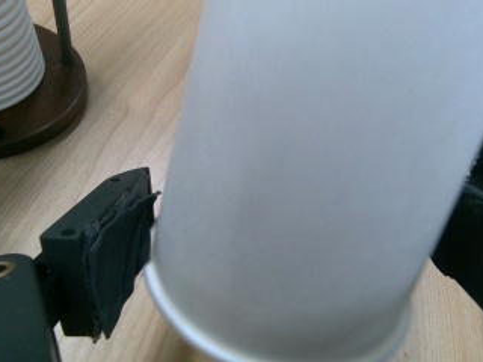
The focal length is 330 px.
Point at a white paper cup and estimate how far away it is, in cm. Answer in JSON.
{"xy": [346, 91], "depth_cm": 5.4}
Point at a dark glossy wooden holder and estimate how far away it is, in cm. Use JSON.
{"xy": [33, 119], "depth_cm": 17.2}
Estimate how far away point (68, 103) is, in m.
0.185
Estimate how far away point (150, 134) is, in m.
0.201
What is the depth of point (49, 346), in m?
0.046
